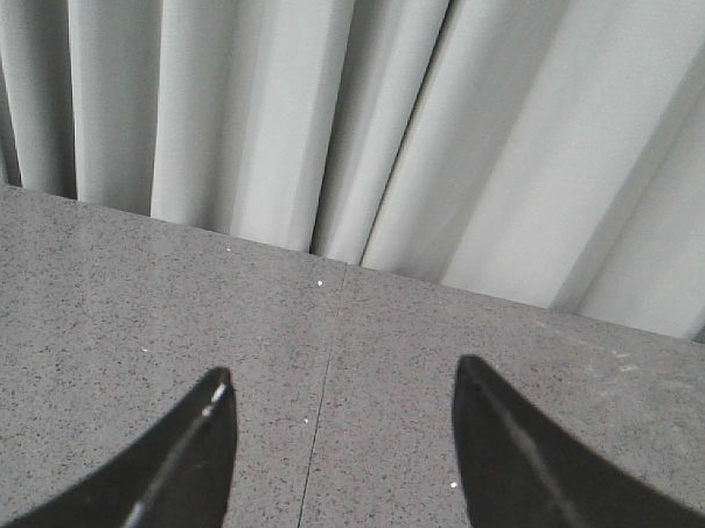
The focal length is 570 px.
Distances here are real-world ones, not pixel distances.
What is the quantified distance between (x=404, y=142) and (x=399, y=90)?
0.06m

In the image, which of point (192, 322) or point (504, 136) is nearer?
point (192, 322)

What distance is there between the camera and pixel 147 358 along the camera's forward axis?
484 millimetres

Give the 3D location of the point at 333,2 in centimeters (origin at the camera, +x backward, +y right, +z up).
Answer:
(-51.0, -1.7, 23.4)

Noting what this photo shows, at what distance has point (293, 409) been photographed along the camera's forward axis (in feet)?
1.55

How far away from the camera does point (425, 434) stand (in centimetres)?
48.4

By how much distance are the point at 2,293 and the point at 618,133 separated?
1.933 feet

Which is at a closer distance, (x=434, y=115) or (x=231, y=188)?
(x=434, y=115)

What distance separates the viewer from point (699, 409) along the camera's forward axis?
1.931ft

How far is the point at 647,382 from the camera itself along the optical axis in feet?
1.99

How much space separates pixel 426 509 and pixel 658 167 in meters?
0.44

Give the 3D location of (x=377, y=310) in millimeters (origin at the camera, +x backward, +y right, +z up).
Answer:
(-604, 26, -49)

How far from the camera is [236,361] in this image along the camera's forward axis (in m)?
0.50

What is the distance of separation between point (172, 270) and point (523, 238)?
1.266ft

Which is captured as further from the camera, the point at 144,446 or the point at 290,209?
the point at 290,209

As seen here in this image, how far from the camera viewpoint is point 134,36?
571 millimetres

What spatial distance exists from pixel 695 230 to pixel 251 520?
1.792 feet

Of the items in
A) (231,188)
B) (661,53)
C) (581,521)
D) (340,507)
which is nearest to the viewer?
(581,521)

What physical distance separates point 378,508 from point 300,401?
0.11 m

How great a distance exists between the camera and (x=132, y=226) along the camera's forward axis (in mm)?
629

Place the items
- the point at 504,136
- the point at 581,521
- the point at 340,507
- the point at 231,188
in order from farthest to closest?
the point at 231,188 > the point at 504,136 > the point at 340,507 > the point at 581,521

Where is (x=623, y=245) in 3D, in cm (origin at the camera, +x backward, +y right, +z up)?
(-68.3, 31.7, 2.2)

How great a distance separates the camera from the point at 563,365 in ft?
1.96
